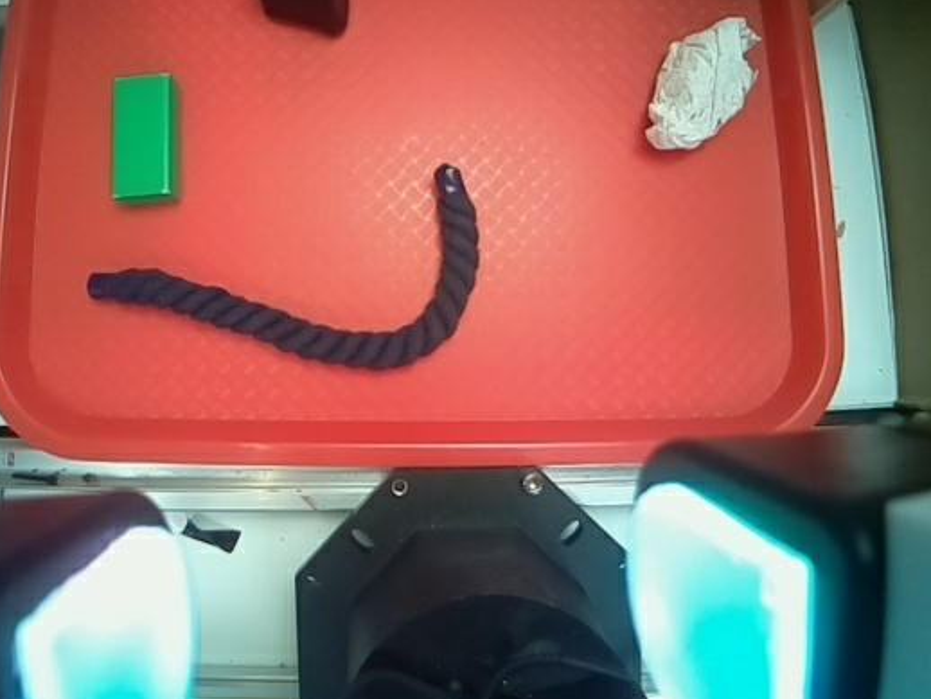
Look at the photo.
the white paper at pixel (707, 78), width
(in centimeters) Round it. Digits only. 4
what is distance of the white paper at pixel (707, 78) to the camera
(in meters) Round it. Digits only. 0.27
